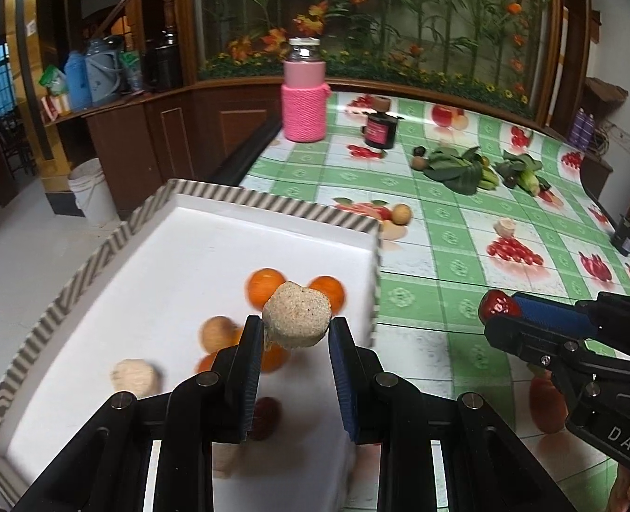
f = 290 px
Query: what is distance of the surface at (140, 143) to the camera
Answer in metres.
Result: The surface at (140, 143) sits about 1.144 m away.
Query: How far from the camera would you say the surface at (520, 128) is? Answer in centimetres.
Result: 50.7 cm, roughly.
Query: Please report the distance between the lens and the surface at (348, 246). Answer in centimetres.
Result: 27.8 cm.
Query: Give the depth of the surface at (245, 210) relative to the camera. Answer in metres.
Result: I'd estimate 0.283 m.
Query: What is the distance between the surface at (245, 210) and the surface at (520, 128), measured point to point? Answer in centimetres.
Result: It's about 65.6 cm.
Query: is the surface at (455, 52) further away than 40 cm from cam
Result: Yes.
